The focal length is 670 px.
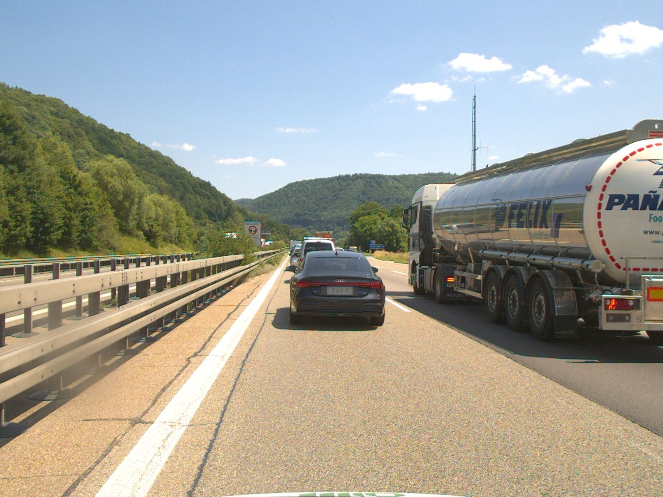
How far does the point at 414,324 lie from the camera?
44.3 ft

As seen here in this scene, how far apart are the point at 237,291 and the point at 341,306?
10916mm

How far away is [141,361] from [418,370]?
3.56 m

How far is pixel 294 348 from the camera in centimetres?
997

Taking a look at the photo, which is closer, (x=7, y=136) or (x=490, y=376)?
(x=490, y=376)

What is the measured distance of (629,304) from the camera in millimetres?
8977

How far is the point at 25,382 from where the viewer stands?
477cm

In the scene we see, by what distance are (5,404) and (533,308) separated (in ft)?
31.2

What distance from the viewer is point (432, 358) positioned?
9327 millimetres

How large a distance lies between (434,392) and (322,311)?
4.99 metres

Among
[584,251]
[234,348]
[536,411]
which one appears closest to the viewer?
[536,411]

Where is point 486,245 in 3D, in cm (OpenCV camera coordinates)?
(370, -7, 1606)

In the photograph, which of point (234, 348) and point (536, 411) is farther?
point (234, 348)

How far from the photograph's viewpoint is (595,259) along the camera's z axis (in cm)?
993

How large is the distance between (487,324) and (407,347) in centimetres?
386

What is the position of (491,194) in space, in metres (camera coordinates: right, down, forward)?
(3.70, -1.18, 15.57)

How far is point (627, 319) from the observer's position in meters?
8.70

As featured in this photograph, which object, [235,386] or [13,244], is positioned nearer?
[235,386]

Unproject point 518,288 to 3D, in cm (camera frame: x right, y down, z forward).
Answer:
(353, 72, 1276)

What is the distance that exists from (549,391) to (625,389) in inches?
34.7

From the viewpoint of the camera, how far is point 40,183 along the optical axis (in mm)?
59647

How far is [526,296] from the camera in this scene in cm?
1257

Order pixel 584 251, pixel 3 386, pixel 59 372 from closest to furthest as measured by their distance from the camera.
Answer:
pixel 3 386 < pixel 59 372 < pixel 584 251
